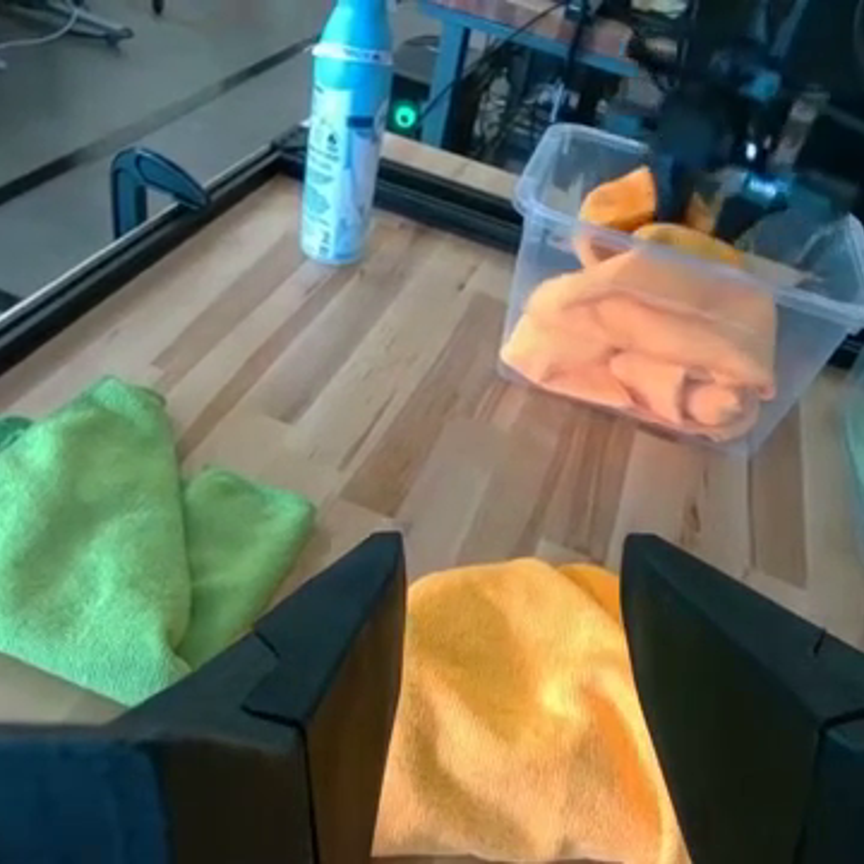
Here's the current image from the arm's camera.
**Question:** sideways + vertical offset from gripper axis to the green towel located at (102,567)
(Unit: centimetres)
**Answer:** 18.2 centimetres left, then 13.3 centimetres down

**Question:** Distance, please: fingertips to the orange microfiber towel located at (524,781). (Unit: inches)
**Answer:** 9.8 inches

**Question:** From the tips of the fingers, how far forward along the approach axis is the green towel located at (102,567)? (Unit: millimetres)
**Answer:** 237 millimetres

